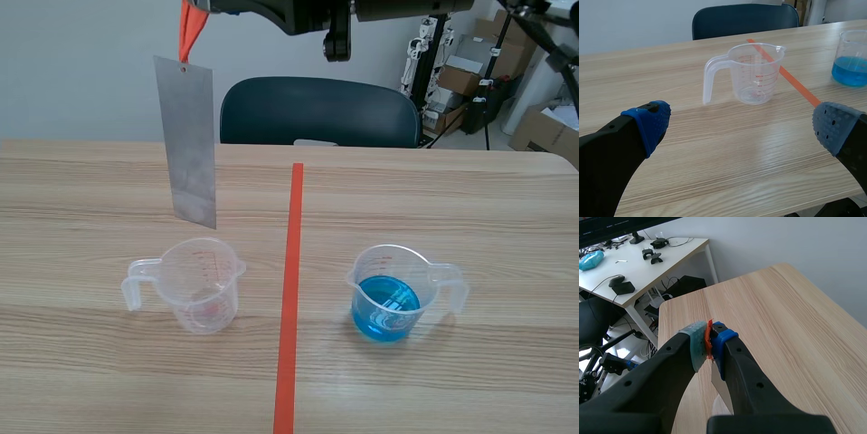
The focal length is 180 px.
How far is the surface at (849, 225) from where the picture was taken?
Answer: 69 cm
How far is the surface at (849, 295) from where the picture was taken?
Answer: 87 cm
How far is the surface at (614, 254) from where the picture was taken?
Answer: 134 cm
